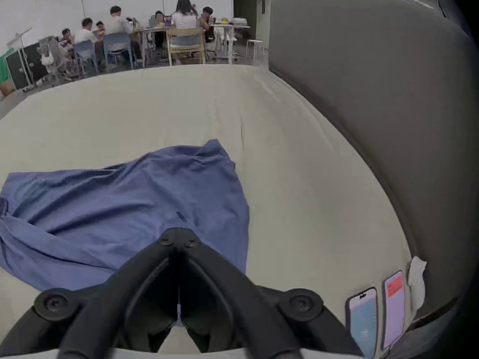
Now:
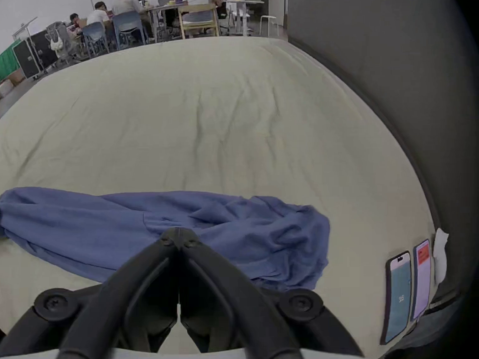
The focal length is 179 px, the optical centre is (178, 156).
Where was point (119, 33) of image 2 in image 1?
[108, 53]
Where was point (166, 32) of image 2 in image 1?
[154, 54]
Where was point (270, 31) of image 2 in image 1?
[256, 54]
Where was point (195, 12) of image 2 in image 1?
[182, 36]
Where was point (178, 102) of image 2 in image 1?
[150, 137]
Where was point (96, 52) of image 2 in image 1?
[85, 70]
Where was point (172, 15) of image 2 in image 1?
[162, 37]
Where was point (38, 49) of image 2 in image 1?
[30, 62]
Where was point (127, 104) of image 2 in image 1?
[103, 136]
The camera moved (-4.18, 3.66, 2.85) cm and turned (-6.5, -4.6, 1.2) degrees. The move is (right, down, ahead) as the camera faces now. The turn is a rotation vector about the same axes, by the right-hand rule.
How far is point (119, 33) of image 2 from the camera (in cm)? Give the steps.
In image 1: (108, 53)
Lens distortion: too large to triangulate
Estimated depth ≈ 243.5 cm
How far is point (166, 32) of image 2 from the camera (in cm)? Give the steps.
In image 1: (154, 54)
Lens distortion: too large to triangulate
Estimated depth ≈ 344.2 cm
